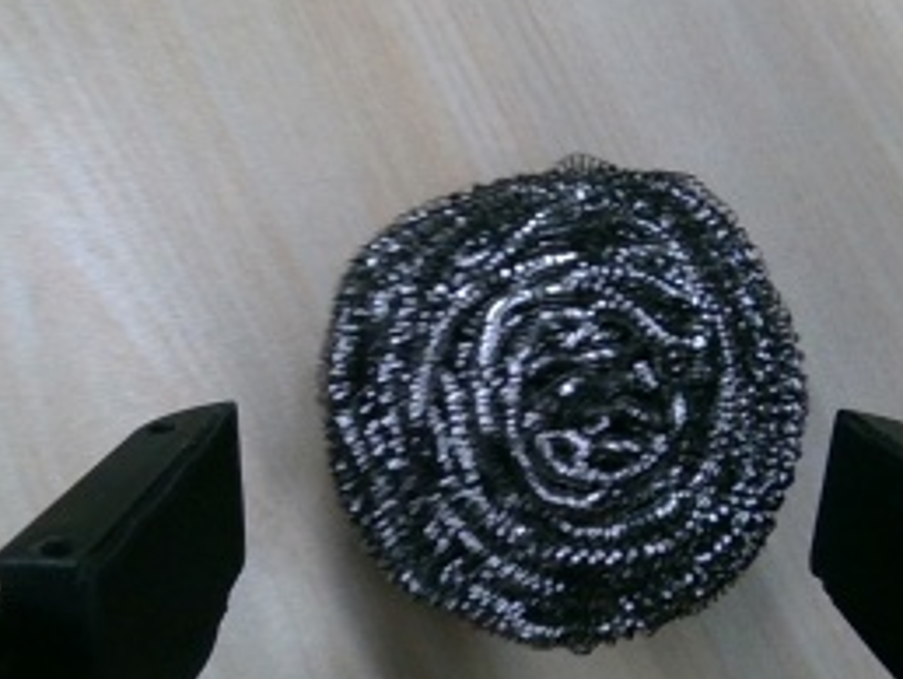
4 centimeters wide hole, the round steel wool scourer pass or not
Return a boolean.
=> False
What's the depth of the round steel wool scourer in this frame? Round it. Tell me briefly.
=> 8 centimeters, roughly.
